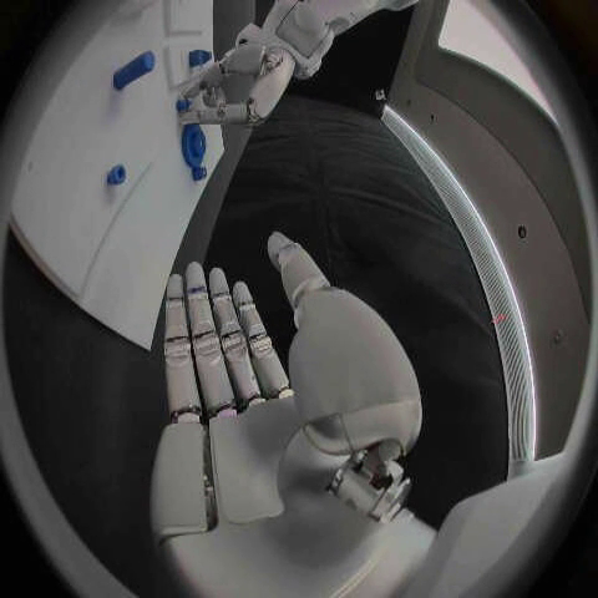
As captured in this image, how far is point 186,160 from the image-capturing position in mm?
186

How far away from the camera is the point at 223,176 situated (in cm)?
37.8

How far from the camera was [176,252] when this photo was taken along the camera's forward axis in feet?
0.675

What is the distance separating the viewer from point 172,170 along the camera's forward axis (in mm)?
164

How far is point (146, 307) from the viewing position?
0.147 m

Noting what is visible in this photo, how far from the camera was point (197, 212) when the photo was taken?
0.272m

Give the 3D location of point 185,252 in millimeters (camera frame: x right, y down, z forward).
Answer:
(-186, -62, 242)

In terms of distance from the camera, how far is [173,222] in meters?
0.191

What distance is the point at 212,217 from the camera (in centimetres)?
34.7

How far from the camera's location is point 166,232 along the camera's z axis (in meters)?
0.177
